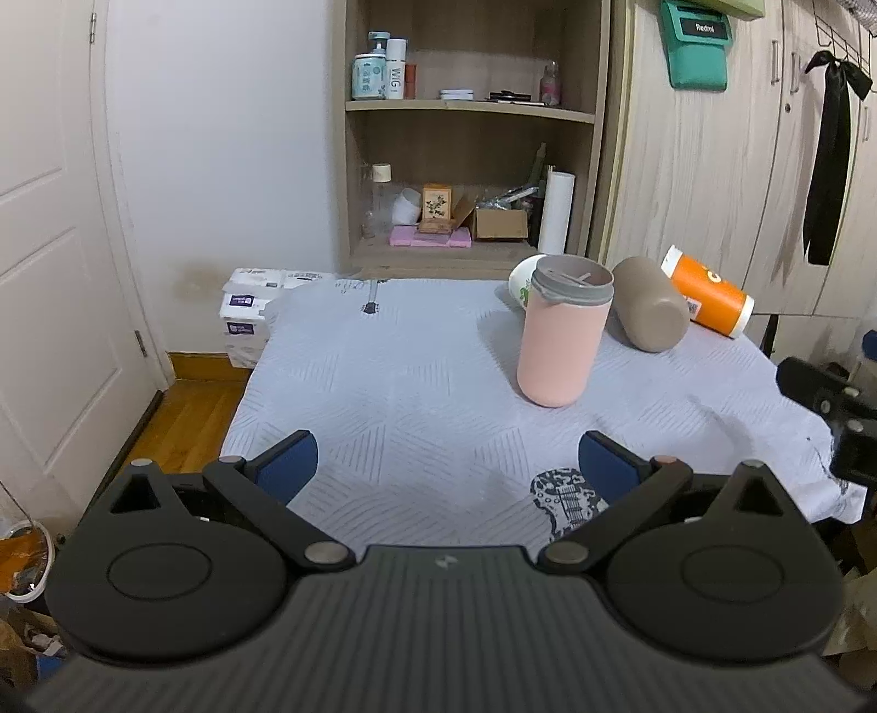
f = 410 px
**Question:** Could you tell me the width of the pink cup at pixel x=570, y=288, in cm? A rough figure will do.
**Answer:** about 6 centimetres

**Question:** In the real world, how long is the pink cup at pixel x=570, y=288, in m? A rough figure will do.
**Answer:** about 0.12 metres

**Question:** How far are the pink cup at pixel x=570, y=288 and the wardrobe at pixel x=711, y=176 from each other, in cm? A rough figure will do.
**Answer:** about 64 centimetres

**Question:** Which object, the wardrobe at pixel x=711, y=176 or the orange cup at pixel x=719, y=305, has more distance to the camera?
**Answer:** the wardrobe

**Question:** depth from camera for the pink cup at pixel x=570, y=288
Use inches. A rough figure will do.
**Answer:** about 11 inches

